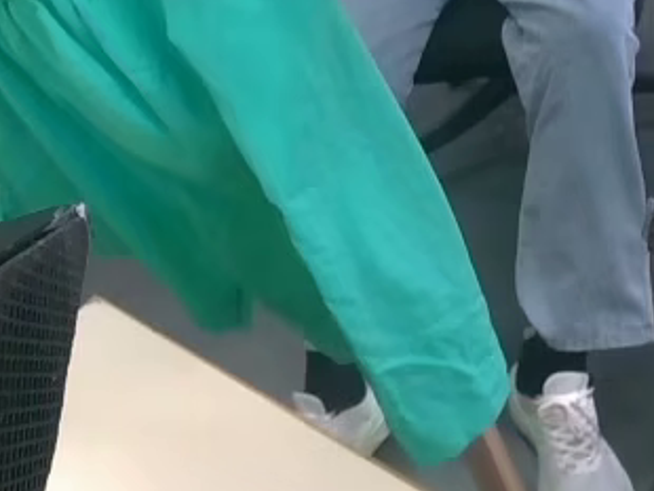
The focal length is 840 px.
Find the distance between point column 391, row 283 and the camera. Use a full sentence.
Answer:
Relative to the camera, point column 391, row 283 sits at a depth of 0.40 metres.
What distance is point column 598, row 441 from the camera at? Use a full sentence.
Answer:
Seen from the camera, point column 598, row 441 lies at a depth of 1.13 metres.
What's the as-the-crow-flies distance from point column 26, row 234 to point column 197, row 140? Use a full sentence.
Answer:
The distance separating point column 26, row 234 and point column 197, row 140 is roughly 0.32 metres.
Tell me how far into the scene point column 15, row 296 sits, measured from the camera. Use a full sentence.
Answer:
Point column 15, row 296 has a depth from the camera of 0.08 metres.
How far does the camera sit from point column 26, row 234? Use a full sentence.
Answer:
The picture puts point column 26, row 234 at a depth of 0.09 metres.
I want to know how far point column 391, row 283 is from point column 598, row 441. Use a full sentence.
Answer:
Between point column 391, row 283 and point column 598, row 441, the distance is 0.84 metres.
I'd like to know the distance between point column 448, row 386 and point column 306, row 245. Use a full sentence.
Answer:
From point column 448, row 386 to point column 306, row 245 it is 0.11 metres.
